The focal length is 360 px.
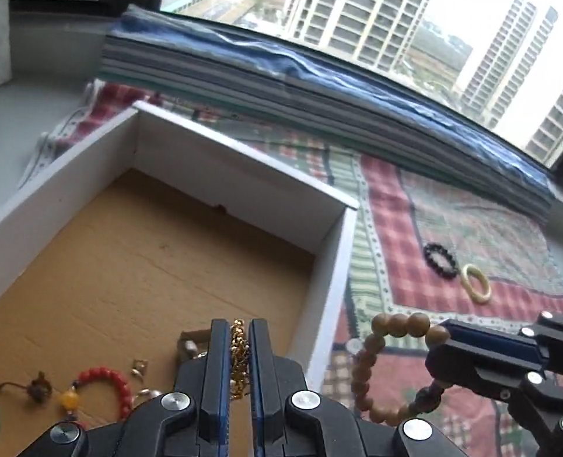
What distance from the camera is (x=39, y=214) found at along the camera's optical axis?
0.304 m

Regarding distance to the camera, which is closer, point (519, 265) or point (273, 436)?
point (273, 436)

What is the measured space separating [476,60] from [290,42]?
47.6cm

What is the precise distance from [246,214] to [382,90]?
45.6 centimetres

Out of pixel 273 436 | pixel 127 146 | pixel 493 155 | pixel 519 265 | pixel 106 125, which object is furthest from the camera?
pixel 493 155

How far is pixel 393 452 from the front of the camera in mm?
66

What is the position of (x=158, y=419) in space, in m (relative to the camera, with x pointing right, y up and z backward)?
(-0.026, -0.042, -0.068)

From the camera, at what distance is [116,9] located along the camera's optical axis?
605mm

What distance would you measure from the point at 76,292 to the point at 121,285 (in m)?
0.050

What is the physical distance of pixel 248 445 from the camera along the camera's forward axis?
29.0cm

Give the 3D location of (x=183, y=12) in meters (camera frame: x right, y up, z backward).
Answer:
(-0.199, 0.476, -0.666)

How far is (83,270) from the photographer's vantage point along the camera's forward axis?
1.135ft

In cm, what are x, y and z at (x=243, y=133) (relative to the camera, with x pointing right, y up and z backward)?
(-6.5, 16.8, -62.3)

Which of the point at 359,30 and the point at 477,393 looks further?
the point at 359,30

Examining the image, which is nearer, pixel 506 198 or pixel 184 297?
pixel 184 297

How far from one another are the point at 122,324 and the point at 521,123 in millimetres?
1091

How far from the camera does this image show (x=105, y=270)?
1.172 ft

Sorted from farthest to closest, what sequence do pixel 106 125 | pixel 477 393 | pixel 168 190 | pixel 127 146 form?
pixel 168 190
pixel 127 146
pixel 106 125
pixel 477 393

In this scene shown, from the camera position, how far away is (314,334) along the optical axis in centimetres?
30.4

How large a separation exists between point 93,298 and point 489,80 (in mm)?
983

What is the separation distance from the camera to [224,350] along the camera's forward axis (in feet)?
0.320

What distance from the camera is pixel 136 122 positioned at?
419mm

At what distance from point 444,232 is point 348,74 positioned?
0.376 metres
